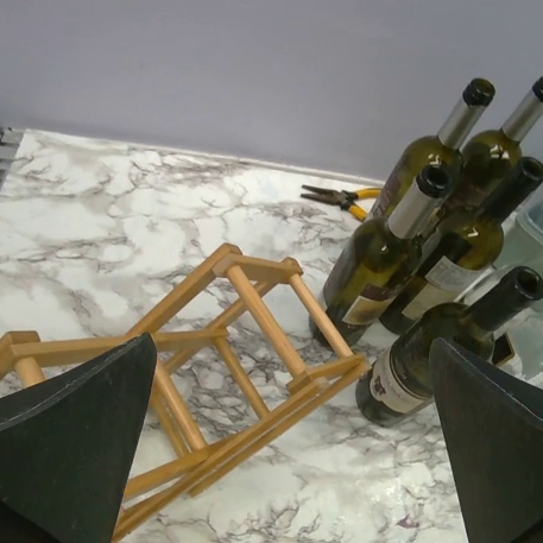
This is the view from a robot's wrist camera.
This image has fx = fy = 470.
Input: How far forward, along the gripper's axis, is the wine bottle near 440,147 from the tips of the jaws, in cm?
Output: Close to 36.7 centimetres.
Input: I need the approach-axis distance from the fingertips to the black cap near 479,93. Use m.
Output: Close to 0.354 metres.
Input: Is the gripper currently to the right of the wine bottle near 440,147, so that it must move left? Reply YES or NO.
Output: NO.
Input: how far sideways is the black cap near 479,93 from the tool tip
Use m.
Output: I'd say 0.169 metres right.
